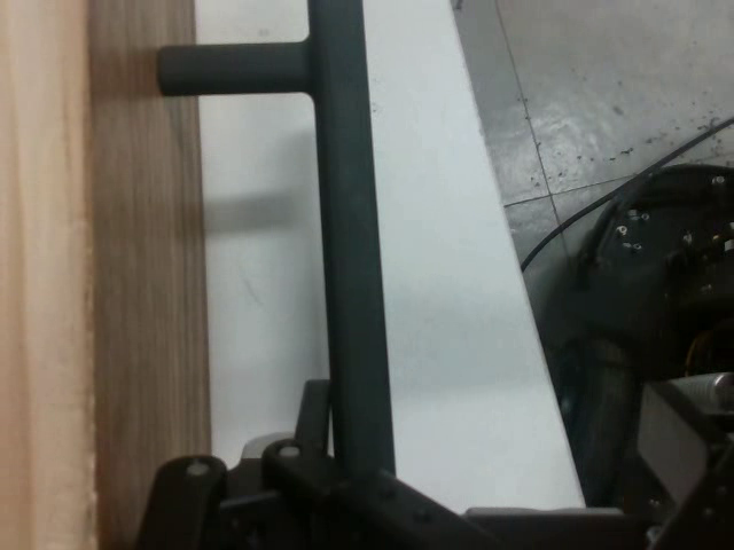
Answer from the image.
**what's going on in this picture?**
a black robot gripper is up against a dark bar handle that runs in front of a white panel with wood beside it, with a grey tiled floor and some black machinery off to the right.

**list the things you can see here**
a dark bar handle, a white panel, wooden boards, a black gripper, a grey tiled floor, a black cable and some dark machinery.

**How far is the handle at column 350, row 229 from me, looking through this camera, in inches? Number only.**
5.8

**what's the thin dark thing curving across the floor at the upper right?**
a black cable

